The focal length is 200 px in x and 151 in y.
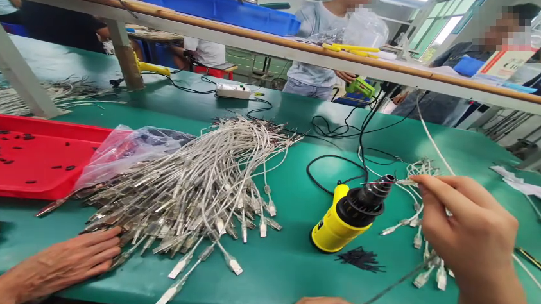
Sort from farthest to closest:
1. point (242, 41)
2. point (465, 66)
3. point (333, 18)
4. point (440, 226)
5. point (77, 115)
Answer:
point (333, 18)
point (77, 115)
point (465, 66)
point (242, 41)
point (440, 226)

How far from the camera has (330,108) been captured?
1.368 meters

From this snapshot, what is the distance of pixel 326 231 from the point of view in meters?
0.403

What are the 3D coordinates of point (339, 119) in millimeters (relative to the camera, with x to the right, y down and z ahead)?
(479, -299, 1313)

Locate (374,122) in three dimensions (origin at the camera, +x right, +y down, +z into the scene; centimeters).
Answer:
(69.0, -26.0, 123.1)

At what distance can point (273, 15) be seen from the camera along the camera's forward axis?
413 mm

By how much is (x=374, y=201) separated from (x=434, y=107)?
4.709 ft

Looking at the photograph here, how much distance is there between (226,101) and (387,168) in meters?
0.838

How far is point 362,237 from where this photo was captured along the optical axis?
49.5 cm

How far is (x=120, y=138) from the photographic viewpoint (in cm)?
58.3

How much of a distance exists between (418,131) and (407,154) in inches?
8.99

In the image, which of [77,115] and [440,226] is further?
[77,115]

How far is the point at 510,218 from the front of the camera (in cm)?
16.7

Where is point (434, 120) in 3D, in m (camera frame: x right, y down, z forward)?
(1.182, -0.295, 1.264)

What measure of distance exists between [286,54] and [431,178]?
0.397 meters

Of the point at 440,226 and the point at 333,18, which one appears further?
the point at 333,18

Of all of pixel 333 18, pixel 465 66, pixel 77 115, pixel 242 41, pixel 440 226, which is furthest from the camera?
pixel 333 18

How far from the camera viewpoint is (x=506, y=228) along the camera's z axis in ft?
0.539

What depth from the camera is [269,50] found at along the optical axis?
40.3cm

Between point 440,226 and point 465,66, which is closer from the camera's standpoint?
point 440,226

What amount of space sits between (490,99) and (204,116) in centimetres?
96.3

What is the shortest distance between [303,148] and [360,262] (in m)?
0.475

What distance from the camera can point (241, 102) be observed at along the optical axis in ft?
3.372
